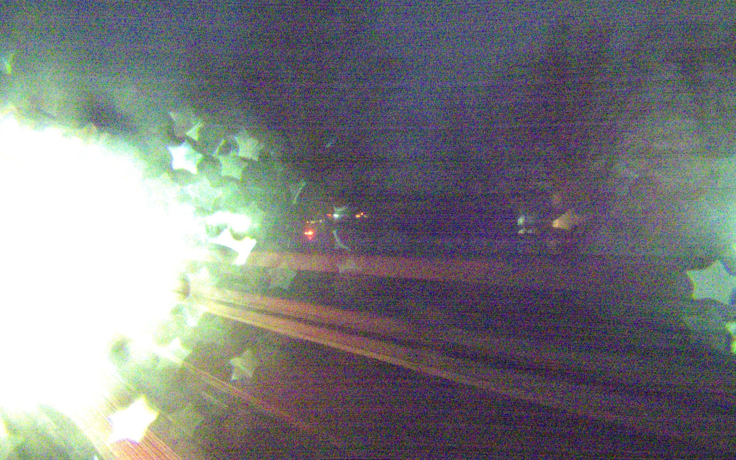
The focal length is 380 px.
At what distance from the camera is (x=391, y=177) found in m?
15.0

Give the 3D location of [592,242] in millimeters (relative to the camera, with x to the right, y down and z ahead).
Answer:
(13621, 815, 22608)

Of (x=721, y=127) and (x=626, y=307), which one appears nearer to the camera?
(x=626, y=307)

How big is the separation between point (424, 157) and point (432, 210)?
3.01 meters

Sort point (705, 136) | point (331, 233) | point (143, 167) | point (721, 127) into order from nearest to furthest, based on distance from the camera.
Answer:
point (721, 127)
point (705, 136)
point (331, 233)
point (143, 167)

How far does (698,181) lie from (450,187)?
11.3 meters

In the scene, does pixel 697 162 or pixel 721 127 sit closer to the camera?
pixel 721 127

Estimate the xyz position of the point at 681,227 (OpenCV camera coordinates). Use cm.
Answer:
(1366, -5, 1634)

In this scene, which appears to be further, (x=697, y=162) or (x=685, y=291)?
(x=697, y=162)

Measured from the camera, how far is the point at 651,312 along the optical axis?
2.02 meters

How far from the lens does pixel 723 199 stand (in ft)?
50.2

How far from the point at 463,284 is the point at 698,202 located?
76.6 feet

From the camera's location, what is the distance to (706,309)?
6.13ft

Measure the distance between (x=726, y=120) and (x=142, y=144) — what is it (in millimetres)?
36493

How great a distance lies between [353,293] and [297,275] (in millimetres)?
15078

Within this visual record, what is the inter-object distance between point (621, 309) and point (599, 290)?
0.48ft

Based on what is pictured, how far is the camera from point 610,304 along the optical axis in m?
2.15

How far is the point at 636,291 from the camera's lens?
2.05 metres

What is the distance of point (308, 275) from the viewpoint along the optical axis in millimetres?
3835

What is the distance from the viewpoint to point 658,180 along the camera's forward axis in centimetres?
1845

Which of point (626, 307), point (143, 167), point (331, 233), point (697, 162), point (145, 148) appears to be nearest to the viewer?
point (626, 307)

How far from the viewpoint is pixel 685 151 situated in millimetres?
16037

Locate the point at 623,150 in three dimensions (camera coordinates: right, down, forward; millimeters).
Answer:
(13652, -3980, 19992)
